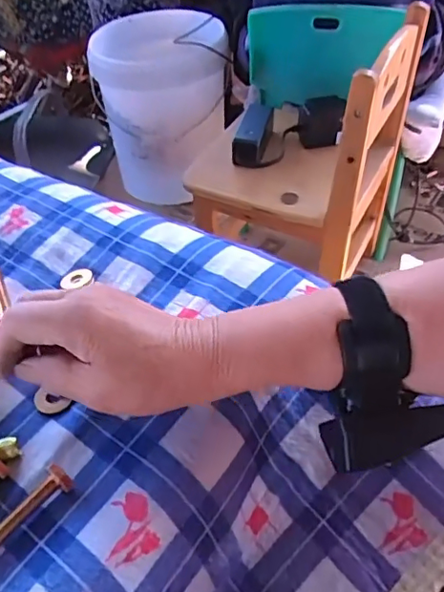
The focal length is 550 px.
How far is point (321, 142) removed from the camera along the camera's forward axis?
956 millimetres

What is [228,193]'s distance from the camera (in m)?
0.881

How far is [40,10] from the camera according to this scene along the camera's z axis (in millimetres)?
1305

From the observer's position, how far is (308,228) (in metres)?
0.869

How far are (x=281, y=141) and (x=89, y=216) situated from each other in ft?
1.835

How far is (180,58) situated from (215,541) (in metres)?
0.960

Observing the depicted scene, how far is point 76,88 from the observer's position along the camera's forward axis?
65.61 inches

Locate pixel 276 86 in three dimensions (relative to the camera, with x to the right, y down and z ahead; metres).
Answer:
(0.106, -0.410, 1.058)

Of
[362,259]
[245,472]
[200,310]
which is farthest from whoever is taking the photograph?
[362,259]

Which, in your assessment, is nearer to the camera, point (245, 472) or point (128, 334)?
point (128, 334)

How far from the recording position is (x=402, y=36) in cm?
75.9

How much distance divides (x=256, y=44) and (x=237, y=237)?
38.9 centimetres

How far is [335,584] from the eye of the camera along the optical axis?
338 mm

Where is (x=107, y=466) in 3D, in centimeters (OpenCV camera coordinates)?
(-6.5, 9.5, 31.2)

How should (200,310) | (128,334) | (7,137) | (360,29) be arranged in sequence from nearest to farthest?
1. (128,334)
2. (200,310)
3. (360,29)
4. (7,137)

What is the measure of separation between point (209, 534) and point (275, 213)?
617mm

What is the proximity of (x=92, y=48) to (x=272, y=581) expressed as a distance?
3.529ft

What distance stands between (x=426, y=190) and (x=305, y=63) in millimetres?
475

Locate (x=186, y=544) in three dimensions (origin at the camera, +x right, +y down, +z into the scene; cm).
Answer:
(-1.9, 13.1, 30.2)

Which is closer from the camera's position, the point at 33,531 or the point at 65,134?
the point at 33,531

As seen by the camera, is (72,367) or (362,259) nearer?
(72,367)

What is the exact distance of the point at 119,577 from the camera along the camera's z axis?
0.277m

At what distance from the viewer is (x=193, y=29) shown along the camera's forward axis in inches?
45.53
